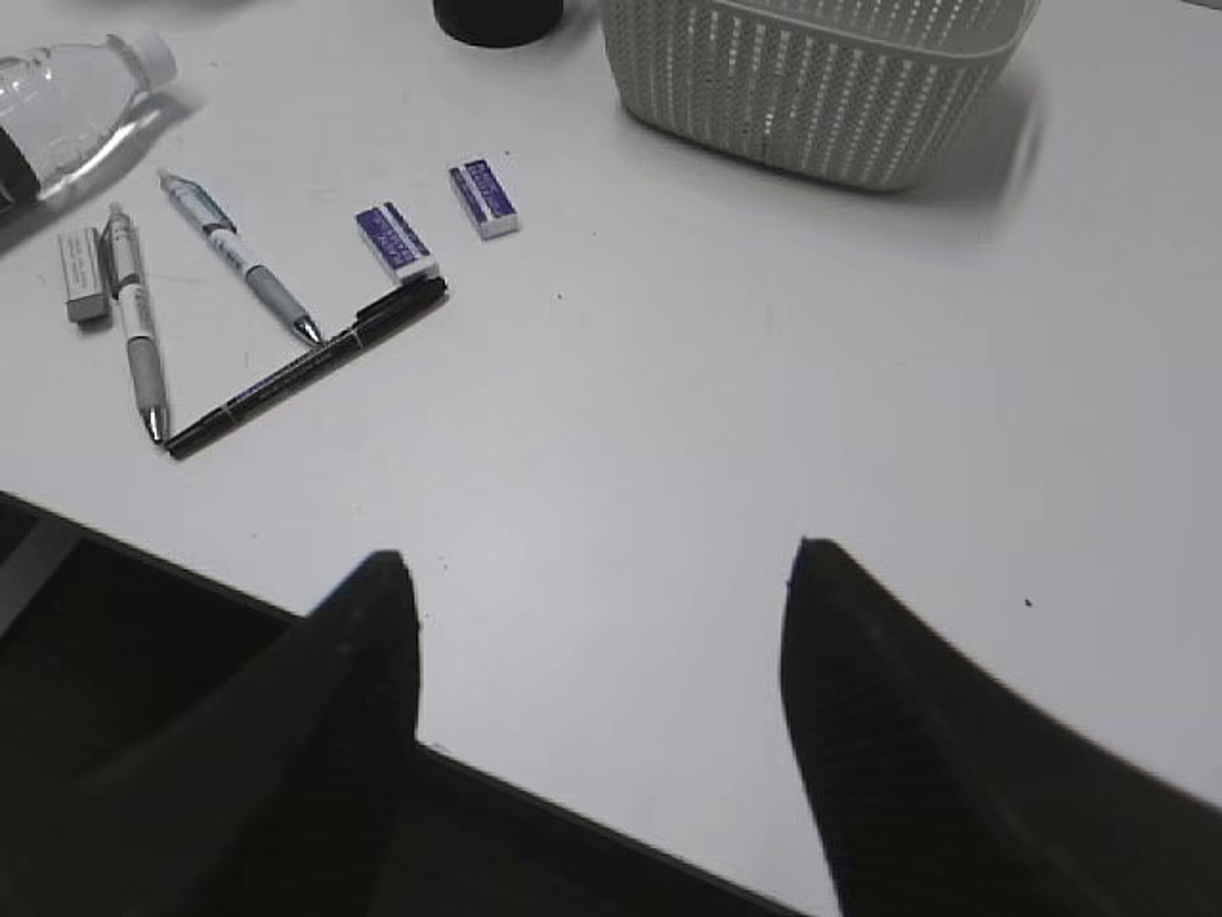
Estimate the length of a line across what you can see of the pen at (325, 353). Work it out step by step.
Actual span ≈ 13.5 cm
Opposite edges: (171, 450), (441, 281)
Span in pixels = √((441 - 171)² + (450 - 281)²) = 319 px
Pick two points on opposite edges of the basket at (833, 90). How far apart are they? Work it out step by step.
Actual span ≈ 17.7 cm
Opposite edges: (621, 95), (980, 95)
Span in pixels = 980 - 621 = 359 px
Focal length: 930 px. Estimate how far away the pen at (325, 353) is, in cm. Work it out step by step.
Depth = focal length · actual span / span in pixels = 930 · 13.5 / 319 = 39.4 cm
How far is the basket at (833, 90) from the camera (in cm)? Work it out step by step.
Depth = focal length · actual span / span in pixels = 930 · 17.7 / 359 = 45.9 cm
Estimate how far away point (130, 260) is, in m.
0.43
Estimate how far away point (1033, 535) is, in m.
0.37
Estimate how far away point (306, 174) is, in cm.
48.1
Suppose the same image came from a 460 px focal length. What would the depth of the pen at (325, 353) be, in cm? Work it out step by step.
Depth = focal length · actual span / span in pixels = 460 · 13.5 / 319 = 19.5 cm
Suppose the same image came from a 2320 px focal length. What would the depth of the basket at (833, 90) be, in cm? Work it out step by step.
Depth = focal length · actual span / span in pixels = 2320 · 17.7 / 359 = 114.4 cm
